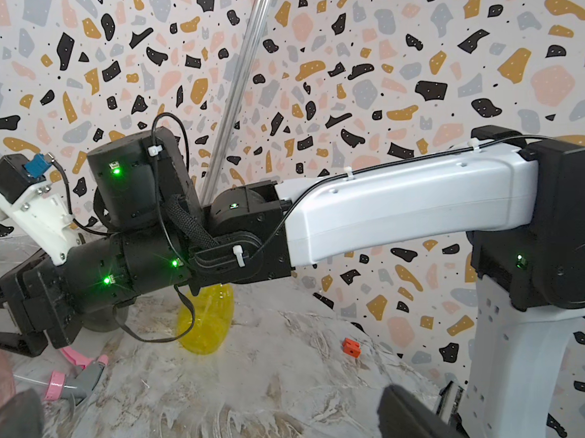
pixel <433, 50> or pixel <230, 49> farther away ... Pixel <230, 49>
closer to viewer pixel <244, 196> vs the yellow bottle ... Pixel <244, 196>
lens-to-pixel <64, 261> distance ... 0.240m
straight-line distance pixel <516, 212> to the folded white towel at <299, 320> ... Not in frame
